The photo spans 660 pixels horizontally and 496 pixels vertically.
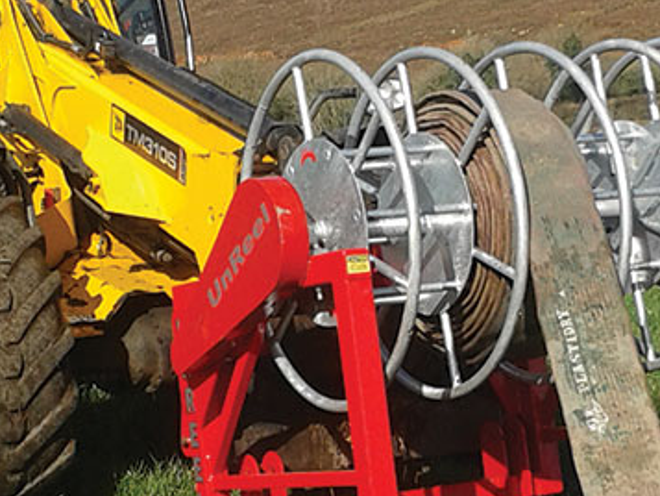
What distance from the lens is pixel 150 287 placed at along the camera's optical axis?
521 cm

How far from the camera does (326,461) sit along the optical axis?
498 centimetres

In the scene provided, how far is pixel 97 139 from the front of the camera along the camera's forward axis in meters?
5.35

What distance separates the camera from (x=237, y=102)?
5.22m

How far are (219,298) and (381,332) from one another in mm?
489

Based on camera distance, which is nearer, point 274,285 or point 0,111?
point 274,285

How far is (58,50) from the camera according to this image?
5.61m

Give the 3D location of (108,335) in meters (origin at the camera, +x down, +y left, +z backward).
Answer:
(0.32, 0.80, -5.40)

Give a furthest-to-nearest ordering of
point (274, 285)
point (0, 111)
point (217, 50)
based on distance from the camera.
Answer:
1. point (217, 50)
2. point (0, 111)
3. point (274, 285)

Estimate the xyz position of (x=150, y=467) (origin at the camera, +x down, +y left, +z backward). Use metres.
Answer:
(0.87, 0.71, -5.91)

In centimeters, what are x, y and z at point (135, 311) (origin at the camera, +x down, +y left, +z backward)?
(23, 70, -539)

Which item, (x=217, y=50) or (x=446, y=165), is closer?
(x=446, y=165)

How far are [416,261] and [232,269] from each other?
31.8 inches

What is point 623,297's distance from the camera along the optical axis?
3757 mm

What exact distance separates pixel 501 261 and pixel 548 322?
14.3 inches

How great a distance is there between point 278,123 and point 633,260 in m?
1.33

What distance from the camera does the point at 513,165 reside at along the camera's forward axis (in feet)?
11.6

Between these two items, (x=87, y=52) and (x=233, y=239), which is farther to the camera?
(x=87, y=52)

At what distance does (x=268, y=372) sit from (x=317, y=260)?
1.19m

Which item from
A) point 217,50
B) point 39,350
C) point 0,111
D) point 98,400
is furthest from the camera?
point 217,50

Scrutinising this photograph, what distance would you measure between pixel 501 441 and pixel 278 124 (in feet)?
4.24

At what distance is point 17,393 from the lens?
15.7 feet

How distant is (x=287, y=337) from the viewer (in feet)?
16.3
